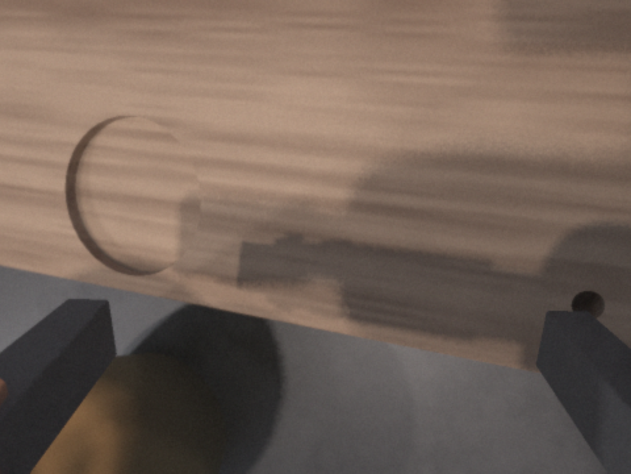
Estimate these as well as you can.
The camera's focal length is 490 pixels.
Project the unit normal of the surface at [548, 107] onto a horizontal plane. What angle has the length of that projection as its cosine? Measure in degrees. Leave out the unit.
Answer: 90
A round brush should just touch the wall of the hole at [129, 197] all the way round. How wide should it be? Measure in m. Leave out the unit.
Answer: 0.047
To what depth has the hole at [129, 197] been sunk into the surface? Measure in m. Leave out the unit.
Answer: 0.004
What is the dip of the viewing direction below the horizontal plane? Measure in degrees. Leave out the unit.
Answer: 70
